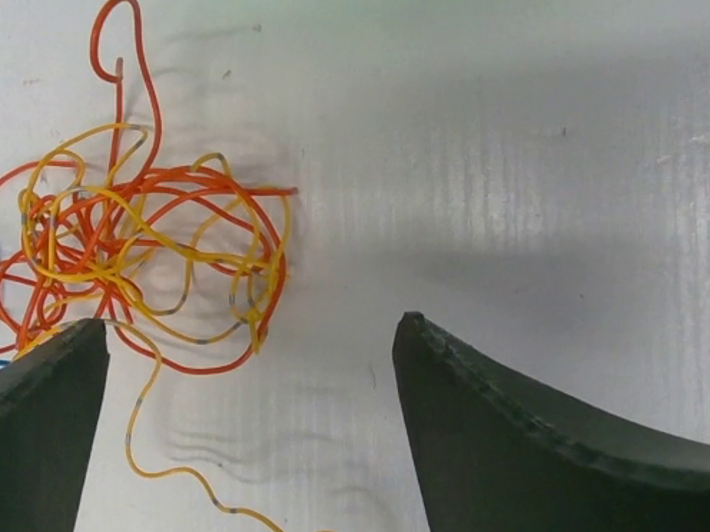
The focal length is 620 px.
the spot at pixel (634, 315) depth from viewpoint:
16.0 centimeters.
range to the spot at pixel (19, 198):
22.0 centimeters.
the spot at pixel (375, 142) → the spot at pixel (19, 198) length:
14.1 centimeters.
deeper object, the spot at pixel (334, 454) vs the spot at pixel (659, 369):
The spot at pixel (334, 454).
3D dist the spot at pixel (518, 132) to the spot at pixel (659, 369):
6.6 centimeters.
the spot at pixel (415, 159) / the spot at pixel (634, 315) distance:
6.6 centimeters.
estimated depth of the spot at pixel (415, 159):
17.3 centimeters.
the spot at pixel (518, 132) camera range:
16.4 centimeters.
